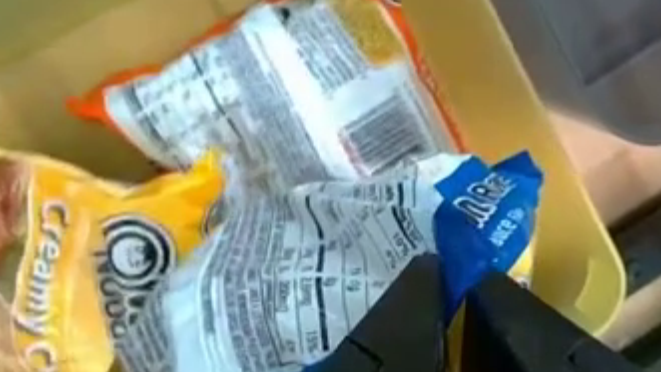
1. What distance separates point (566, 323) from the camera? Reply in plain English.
About 7.6cm.
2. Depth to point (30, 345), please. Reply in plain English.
Its depth is about 22.4cm.
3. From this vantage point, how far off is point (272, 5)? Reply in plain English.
That's 22.3cm.
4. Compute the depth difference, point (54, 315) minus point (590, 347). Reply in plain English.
The gap is 15.2cm.
